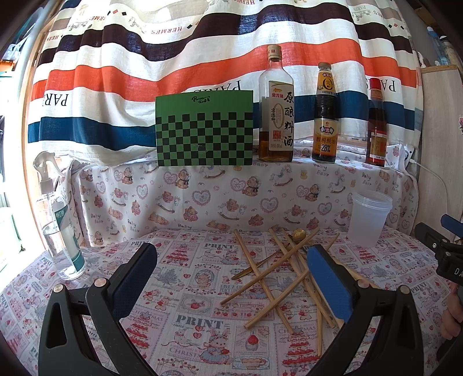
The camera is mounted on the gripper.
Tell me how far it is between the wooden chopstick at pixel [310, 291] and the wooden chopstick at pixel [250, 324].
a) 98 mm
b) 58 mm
a

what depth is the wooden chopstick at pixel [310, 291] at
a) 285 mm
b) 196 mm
b

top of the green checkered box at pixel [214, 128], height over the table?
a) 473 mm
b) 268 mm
b

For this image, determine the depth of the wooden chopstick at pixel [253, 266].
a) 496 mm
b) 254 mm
b

